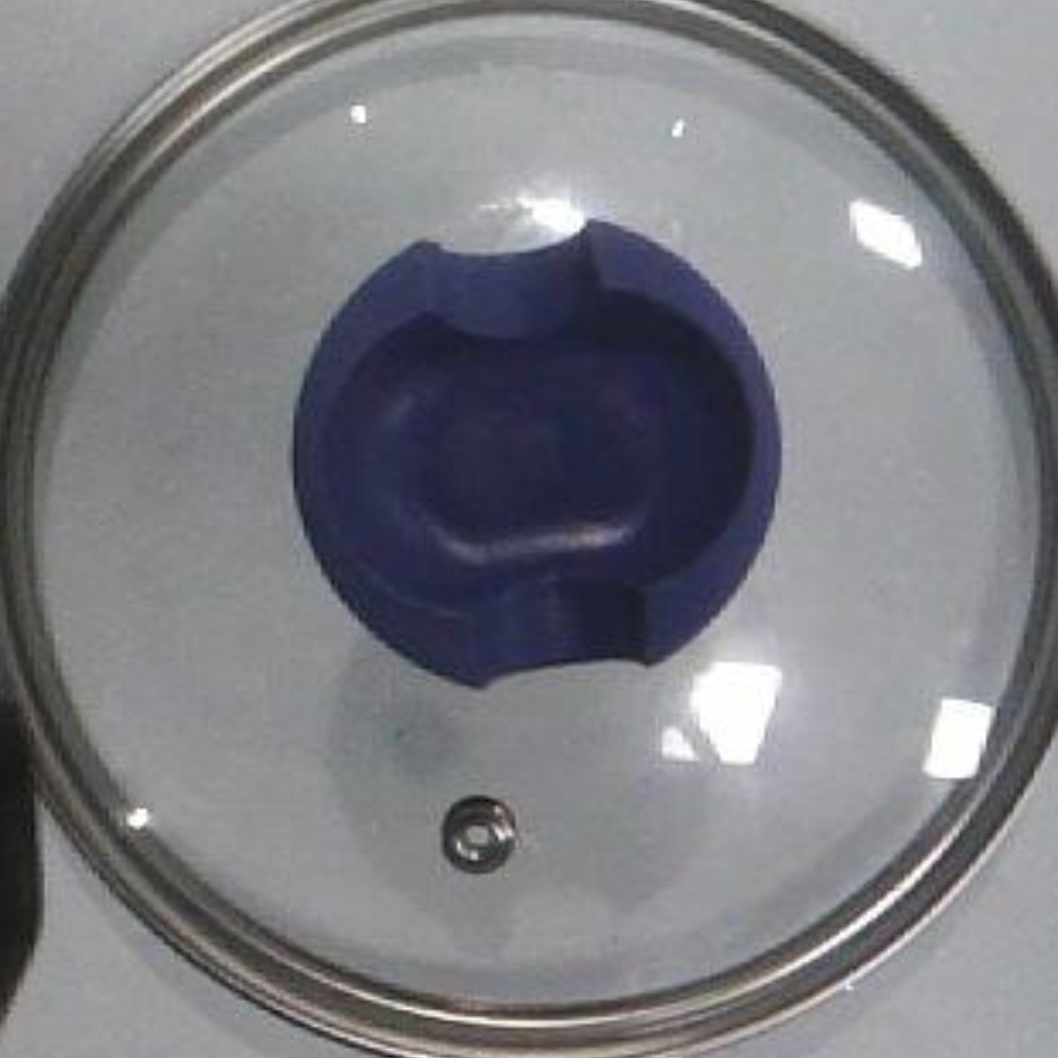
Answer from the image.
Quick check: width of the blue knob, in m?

0.061 meters

